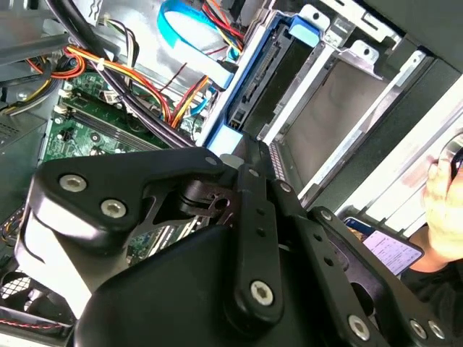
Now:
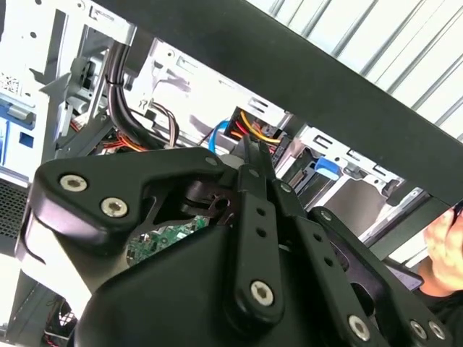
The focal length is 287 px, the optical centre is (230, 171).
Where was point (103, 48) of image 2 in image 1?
out of view
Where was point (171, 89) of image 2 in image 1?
[133, 15]
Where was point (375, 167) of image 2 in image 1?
[363, 16]
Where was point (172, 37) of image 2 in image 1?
out of view
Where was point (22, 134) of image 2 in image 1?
out of view
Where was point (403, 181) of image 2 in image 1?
[400, 40]
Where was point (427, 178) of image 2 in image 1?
[431, 28]
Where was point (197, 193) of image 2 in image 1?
moved
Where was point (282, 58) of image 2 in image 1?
out of view
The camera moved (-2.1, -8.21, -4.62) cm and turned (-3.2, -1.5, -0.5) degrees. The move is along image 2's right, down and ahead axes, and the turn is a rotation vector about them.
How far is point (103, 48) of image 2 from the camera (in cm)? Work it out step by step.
Same point in image 1: out of view, so can't triangulate
Estimated depth ≈ 18.7 cm
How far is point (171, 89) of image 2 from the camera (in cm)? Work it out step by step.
Same point in image 1: (133, 15)
Lens distortion: small
With the camera's turn undone = (133, 15) rotated by (3.2, 1.5, 0.5) degrees = (140, -6)
Shift in y = -6 - 89 = -95 px
Pixels from centre = -6 - 171 = -177 px
Depth = (focal length · move down - pixels from centre · move ahead) / shift = (287 · (-8.21) - (-177) · (-4.62)) / (-95) = (-2356.27 - 817.74) / (-95) = -3174.01 / (-95) = 33.4 cm
